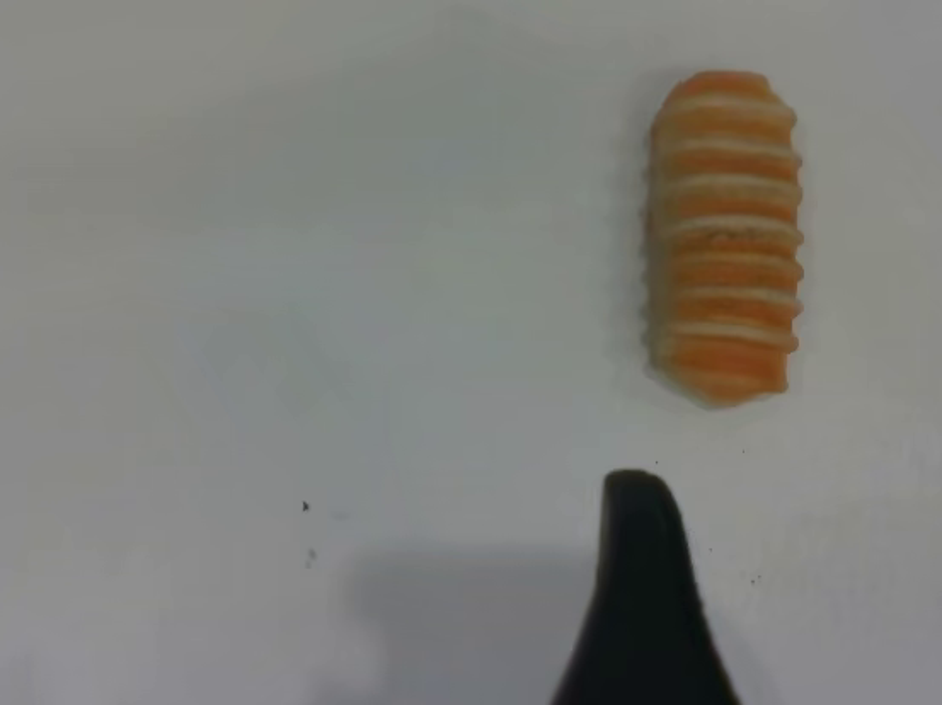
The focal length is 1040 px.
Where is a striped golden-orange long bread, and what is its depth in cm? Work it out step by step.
Pixel: (726, 271)
Edges: (724, 72), (724, 404)
Apparent size = 404 - 72 = 332 px
True size ~ 15.0 cm
Depth = focal length * true size / apparent size = 1040 * 15.0 / 332 = 47.0 cm
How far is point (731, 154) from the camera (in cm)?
44.9
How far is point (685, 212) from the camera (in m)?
0.445
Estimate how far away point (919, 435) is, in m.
0.449
